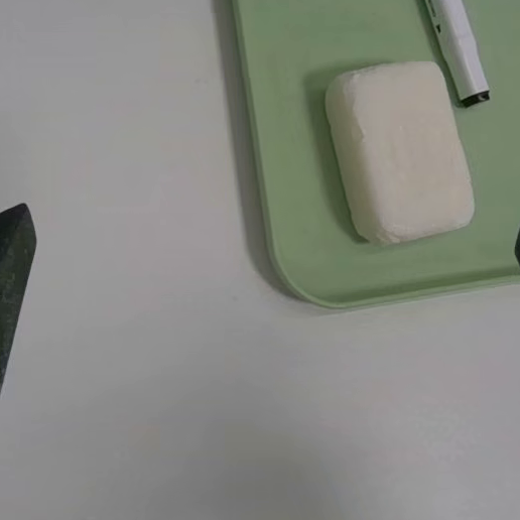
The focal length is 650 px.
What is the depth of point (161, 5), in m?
0.31
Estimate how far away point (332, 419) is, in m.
0.32
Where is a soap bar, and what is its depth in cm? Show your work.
Pixel: (401, 157)
Edges: (378, 66), (420, 237)
Apparent size = sqrt((420 - 378)^2 + (237 - 66)^2) = 176 px
Physical size: about 8.5 cm
Distance from the camera = focal length * physical size / apparent size = 650 * 8.5 / 176 = 31.4 cm
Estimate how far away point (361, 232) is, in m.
0.32
